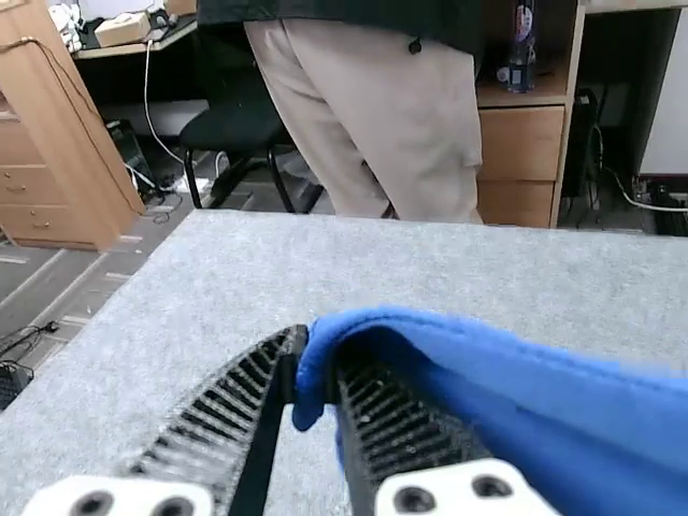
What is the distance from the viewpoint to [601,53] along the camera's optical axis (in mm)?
1145

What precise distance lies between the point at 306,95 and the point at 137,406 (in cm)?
56.4

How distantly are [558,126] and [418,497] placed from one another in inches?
39.05

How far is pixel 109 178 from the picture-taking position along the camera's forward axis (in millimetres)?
2032

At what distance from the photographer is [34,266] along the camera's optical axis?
208.4cm

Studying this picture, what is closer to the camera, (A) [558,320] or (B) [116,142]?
(A) [558,320]

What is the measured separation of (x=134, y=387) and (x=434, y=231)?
1.268ft

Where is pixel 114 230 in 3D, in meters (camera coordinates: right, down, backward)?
(-0.919, -0.092, -2.082)

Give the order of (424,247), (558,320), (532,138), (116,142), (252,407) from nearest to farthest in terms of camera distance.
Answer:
(252,407) < (558,320) < (424,247) < (532,138) < (116,142)

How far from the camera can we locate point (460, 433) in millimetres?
87

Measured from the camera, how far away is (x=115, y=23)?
5.713ft

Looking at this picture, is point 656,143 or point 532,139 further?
point 656,143

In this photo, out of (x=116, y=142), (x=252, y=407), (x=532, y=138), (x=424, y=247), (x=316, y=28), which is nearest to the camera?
(x=252, y=407)

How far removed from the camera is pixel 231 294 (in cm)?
60.8

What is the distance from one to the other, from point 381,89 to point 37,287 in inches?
70.18

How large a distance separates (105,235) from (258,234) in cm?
159.4

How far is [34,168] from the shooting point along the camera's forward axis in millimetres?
1820

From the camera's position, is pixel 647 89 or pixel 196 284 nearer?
pixel 196 284

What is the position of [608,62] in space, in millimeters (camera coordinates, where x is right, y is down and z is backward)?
(655, -447, -1158)

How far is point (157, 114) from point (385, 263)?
2099 millimetres

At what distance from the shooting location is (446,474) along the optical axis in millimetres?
75

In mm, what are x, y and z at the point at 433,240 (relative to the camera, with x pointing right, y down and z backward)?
(123, -14, -588)

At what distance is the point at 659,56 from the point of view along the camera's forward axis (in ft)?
3.520
